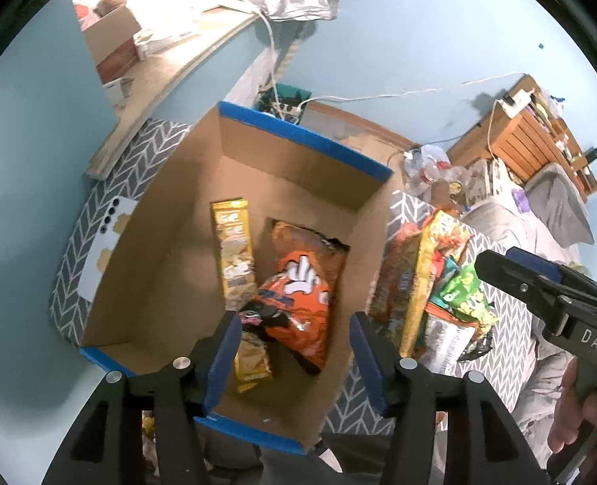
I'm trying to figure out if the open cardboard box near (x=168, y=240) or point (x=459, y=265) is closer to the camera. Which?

The open cardboard box near (x=168, y=240).

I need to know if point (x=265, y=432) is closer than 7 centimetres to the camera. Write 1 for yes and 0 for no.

0

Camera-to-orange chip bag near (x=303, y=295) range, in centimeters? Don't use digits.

Twenty-two centimetres.

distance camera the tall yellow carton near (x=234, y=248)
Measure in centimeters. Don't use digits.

Twenty-seven centimetres.

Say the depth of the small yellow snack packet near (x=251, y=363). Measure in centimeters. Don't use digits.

Twenty-four centimetres.

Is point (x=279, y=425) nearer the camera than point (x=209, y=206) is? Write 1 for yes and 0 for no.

1

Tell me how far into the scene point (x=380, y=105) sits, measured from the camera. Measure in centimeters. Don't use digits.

One hundred eighteen centimetres.

